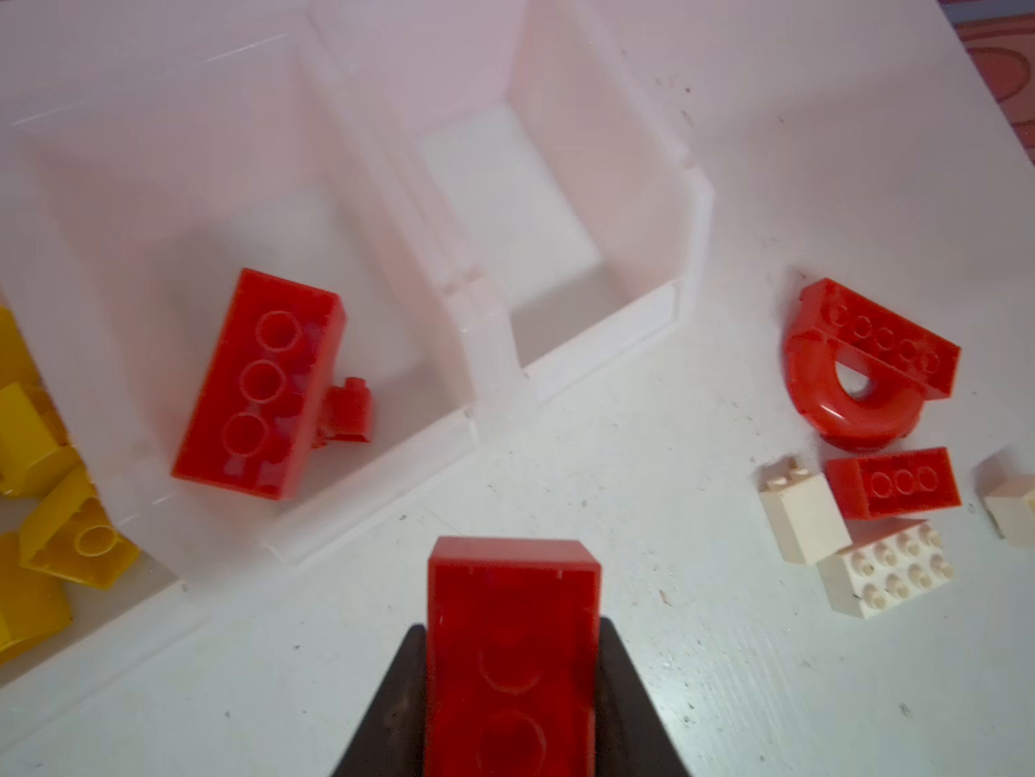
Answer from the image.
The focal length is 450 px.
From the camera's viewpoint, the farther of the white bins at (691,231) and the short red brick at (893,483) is the short red brick.
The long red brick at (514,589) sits 3.2 inches from the camera.
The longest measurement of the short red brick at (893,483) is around 2.8 inches.
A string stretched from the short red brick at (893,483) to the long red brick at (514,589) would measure 11.0 inches.
